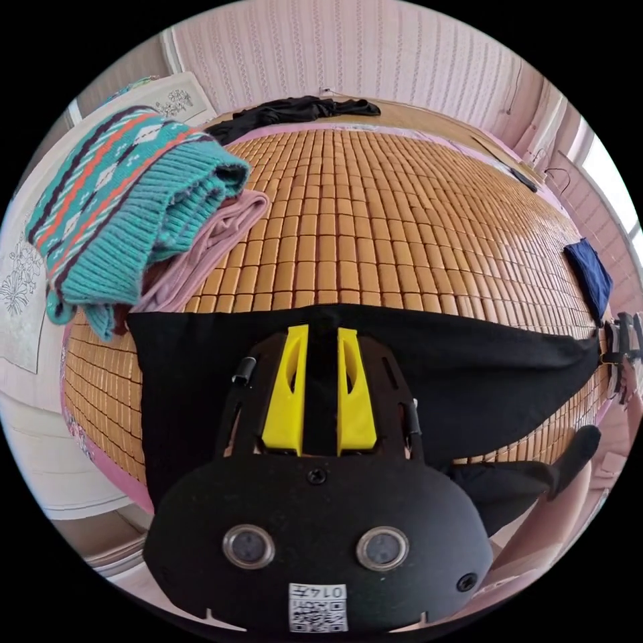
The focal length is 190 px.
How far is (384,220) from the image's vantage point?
0.914 feet

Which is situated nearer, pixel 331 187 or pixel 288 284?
pixel 288 284

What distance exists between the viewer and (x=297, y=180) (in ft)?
1.04

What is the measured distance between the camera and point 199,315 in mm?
220

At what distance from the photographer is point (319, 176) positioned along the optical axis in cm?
32.0

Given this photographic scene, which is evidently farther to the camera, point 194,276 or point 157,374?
point 194,276

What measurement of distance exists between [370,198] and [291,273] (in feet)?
0.71

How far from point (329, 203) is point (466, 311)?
0.929 feet

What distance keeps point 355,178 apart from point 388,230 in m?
0.16

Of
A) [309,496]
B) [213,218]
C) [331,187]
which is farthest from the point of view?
[331,187]

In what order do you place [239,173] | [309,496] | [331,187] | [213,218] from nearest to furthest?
[309,496], [239,173], [213,218], [331,187]

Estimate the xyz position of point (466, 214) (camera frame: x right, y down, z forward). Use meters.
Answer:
(0.309, -0.245, 0.294)

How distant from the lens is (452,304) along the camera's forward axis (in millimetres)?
230

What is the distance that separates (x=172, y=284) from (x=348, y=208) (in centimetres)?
31.1

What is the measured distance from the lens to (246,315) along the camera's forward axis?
0.732 ft

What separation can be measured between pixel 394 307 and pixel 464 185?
469mm

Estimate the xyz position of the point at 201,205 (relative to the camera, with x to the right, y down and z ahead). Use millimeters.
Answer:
(-135, -135, 156)

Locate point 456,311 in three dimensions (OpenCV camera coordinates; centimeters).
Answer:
(18.6, -2.3, 22.6)

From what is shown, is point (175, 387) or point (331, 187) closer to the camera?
point (175, 387)

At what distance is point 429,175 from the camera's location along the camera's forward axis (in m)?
0.33

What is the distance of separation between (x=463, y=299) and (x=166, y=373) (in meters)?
0.43

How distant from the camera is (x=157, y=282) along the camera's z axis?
0.20 meters

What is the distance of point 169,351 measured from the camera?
203 millimetres
